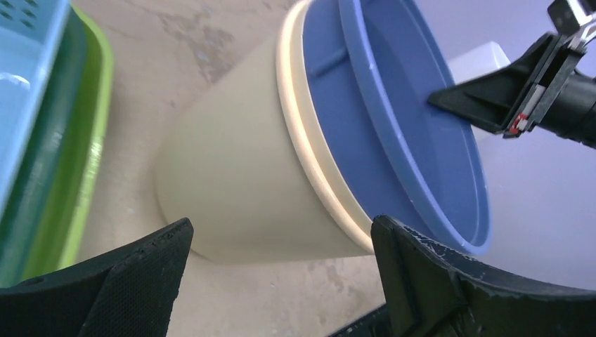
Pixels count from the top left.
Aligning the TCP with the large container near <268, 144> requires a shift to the left.
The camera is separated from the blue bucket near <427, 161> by 33.0 cm.
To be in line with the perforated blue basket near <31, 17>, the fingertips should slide 23.0 cm to the left.
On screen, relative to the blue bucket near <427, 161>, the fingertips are lower.
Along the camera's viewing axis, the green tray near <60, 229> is 23.7 cm out.
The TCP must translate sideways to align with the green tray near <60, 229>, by 18.5 cm to the left.
